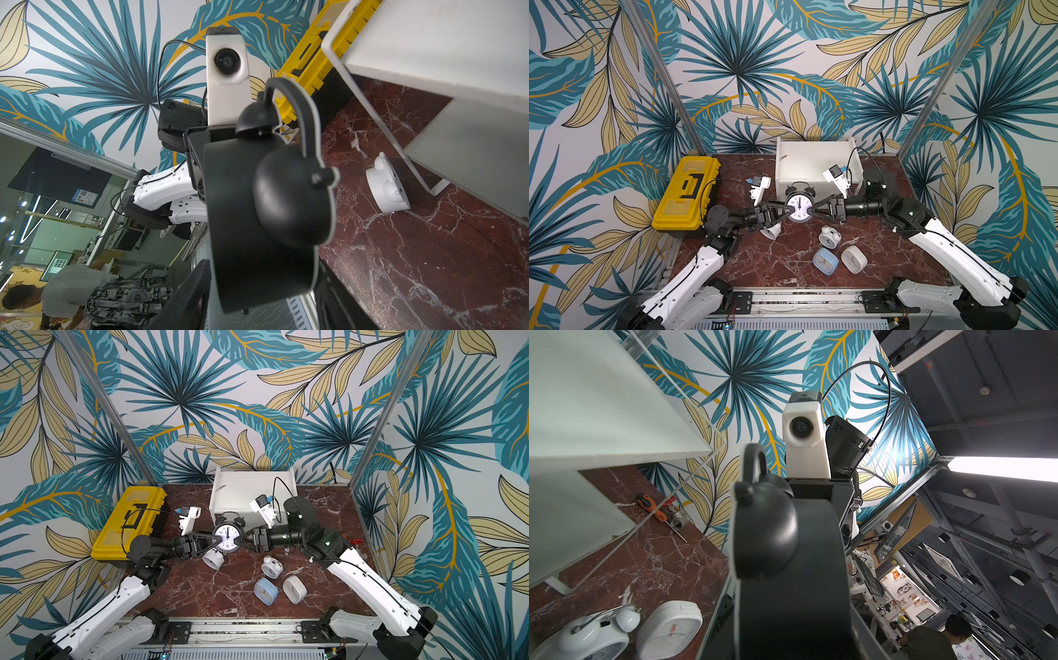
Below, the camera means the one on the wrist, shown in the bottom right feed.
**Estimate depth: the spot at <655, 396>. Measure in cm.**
The spot at <655, 396> sits about 23.5 cm away.

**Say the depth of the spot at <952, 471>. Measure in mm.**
That's 683 mm.

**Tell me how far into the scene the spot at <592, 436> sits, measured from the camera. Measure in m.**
Maybe 0.104 m.

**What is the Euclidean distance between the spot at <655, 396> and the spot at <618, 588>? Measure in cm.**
They're about 37.4 cm apart.

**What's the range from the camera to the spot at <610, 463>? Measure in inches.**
Close to 4.3 in.

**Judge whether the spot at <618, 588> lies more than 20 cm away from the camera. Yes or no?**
yes

